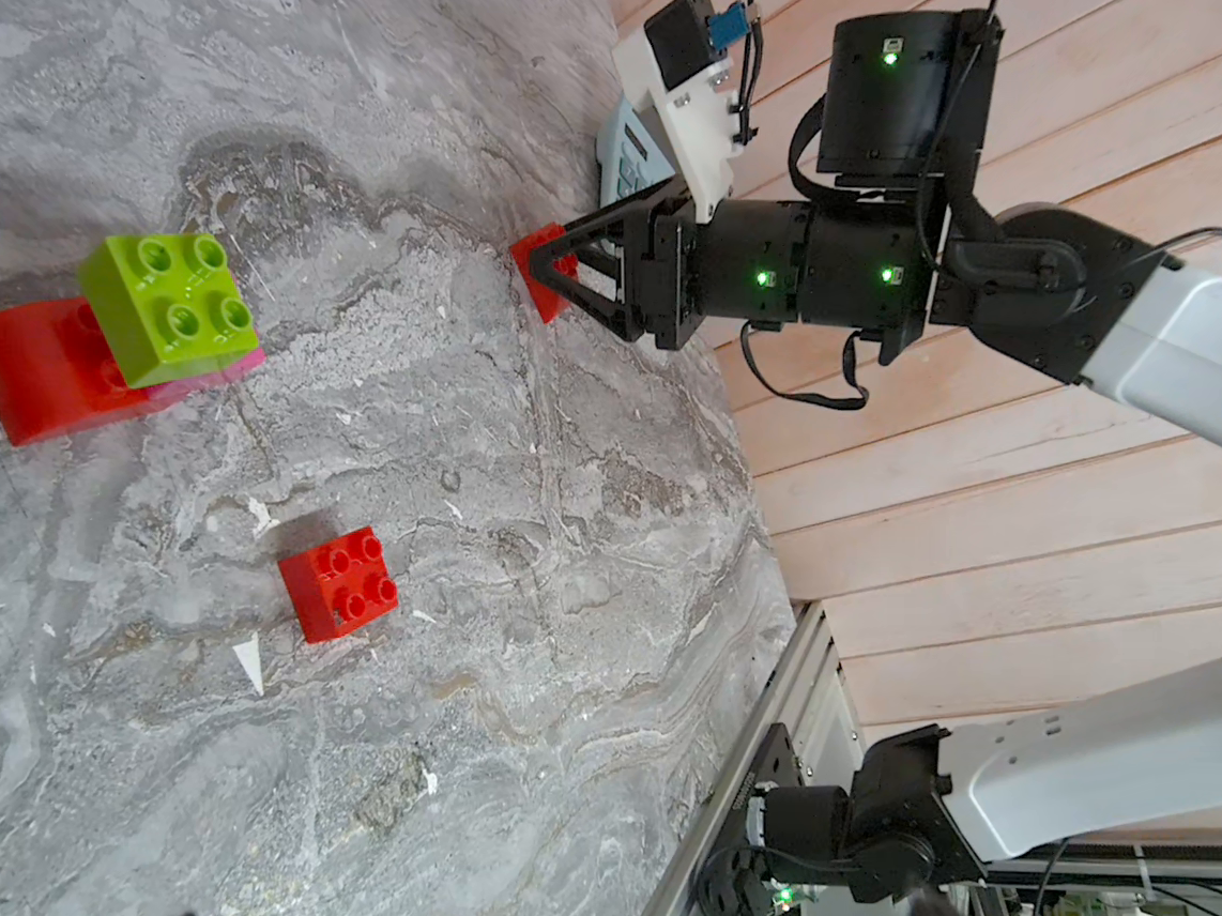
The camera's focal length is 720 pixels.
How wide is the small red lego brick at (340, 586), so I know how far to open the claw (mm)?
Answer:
Measured across, the small red lego brick at (340, 586) comes to 34 mm.
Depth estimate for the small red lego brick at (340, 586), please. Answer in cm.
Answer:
From the viewpoint of this photo, the small red lego brick at (340, 586) is 26.0 cm away.
